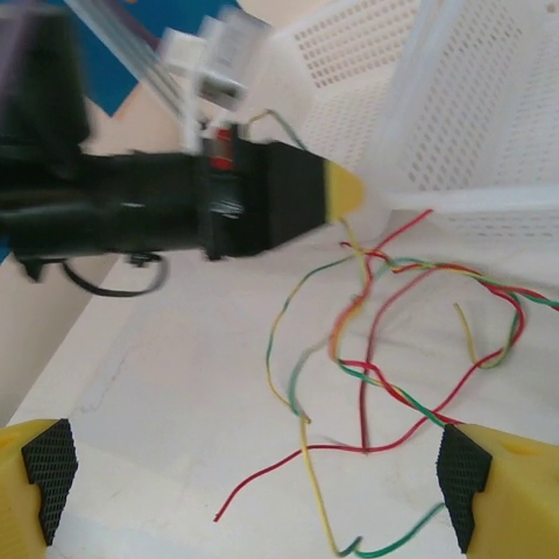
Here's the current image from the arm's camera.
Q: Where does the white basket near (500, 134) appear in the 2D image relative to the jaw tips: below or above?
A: In the 2D image, the white basket near (500, 134) is above the jaw tips.
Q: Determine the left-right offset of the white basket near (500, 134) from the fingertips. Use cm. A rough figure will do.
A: Should be 22 cm to the right.
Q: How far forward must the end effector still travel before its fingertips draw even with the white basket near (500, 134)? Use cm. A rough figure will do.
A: 36 cm in the pointing direction.
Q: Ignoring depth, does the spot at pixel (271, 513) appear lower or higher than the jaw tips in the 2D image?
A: In the 2D image, the spot at pixel (271, 513) appears lower than the jaw tips.
